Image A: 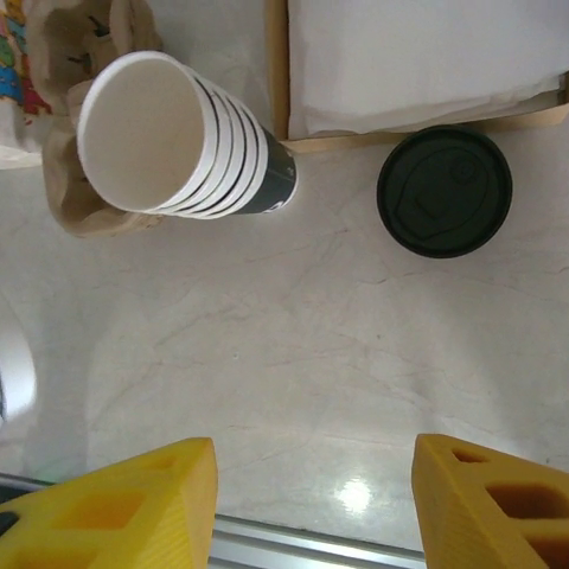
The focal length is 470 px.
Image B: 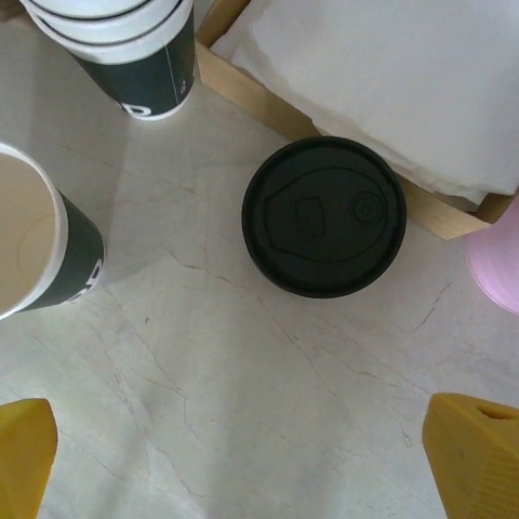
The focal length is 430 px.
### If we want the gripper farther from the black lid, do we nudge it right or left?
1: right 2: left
2

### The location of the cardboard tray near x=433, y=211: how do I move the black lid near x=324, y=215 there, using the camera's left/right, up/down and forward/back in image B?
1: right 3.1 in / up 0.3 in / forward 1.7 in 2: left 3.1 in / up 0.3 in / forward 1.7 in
1

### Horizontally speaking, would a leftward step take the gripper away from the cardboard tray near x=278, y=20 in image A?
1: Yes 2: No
2

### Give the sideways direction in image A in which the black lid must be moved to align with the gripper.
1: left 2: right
1

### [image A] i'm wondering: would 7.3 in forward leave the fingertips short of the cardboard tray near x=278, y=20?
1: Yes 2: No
1

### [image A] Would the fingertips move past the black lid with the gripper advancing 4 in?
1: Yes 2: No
2

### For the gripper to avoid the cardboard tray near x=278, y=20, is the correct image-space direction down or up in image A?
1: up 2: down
2

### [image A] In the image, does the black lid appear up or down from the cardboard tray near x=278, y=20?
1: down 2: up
1

